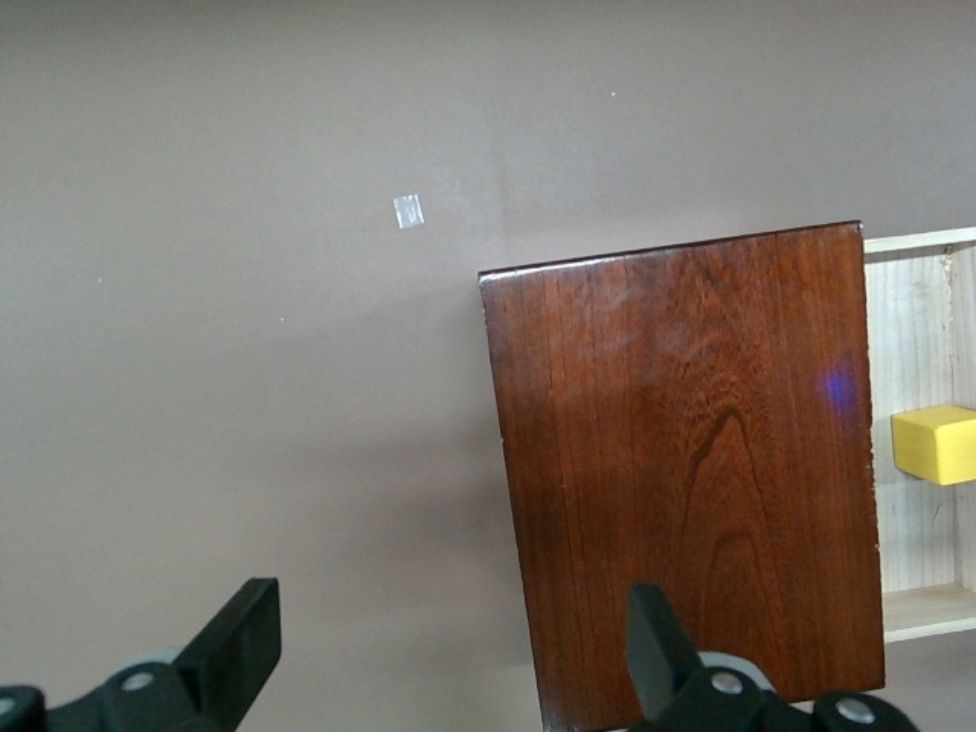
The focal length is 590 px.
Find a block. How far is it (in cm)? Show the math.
Pixel: (934, 438)
Edge pixels: (934, 407), (934, 482)
Span in pixels = 482 - 407 = 75 px
True span ≈ 6.3 cm
Depth = focal length · true span / span in pixels = 590 · 6.3 / 75 = 49.6 cm
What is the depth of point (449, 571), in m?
0.630
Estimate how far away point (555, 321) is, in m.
0.387
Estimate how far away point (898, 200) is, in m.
0.591
